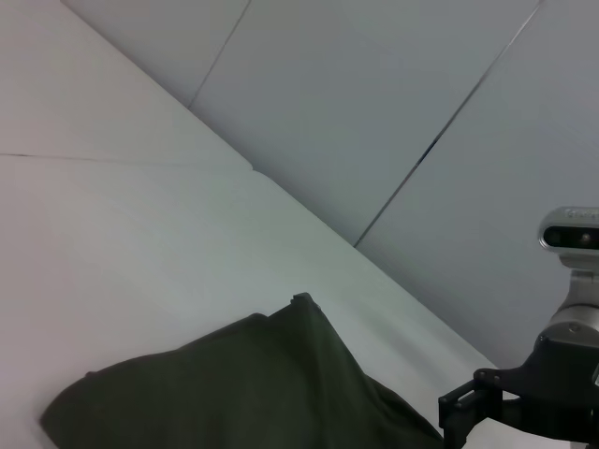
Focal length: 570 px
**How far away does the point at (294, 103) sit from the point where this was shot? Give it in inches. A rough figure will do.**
38

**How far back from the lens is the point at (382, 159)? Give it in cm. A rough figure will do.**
91

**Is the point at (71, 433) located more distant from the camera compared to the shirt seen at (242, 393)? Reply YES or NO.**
NO

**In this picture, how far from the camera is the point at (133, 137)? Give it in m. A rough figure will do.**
0.72

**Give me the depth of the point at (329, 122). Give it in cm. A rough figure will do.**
94

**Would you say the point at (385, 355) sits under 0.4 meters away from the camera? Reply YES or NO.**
NO

